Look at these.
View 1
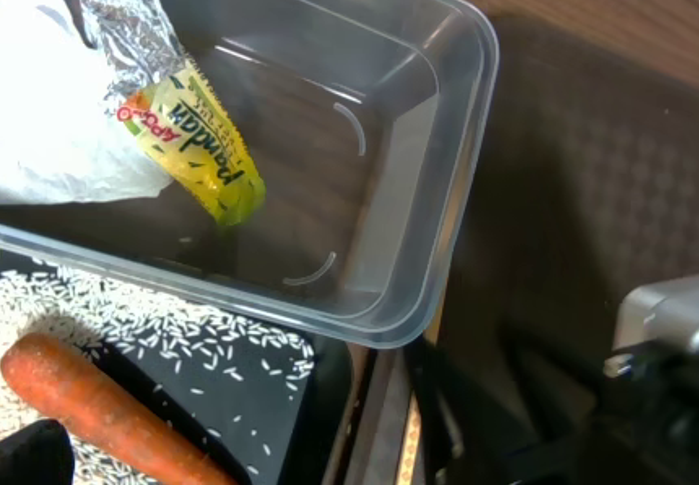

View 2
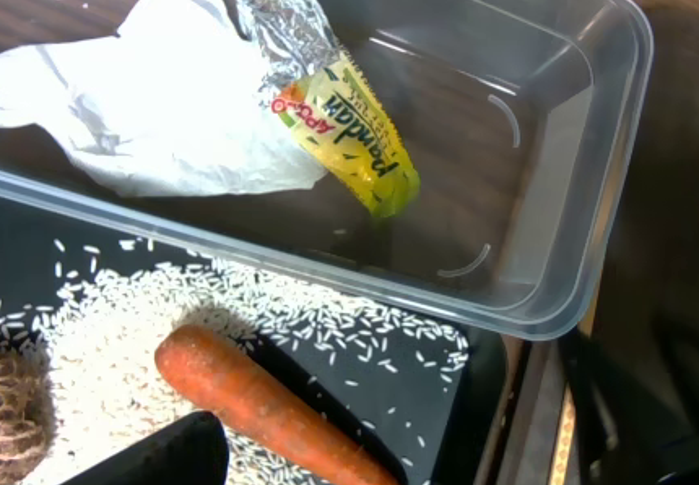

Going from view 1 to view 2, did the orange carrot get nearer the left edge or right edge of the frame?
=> Right edge.
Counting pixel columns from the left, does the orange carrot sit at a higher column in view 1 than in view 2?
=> No.
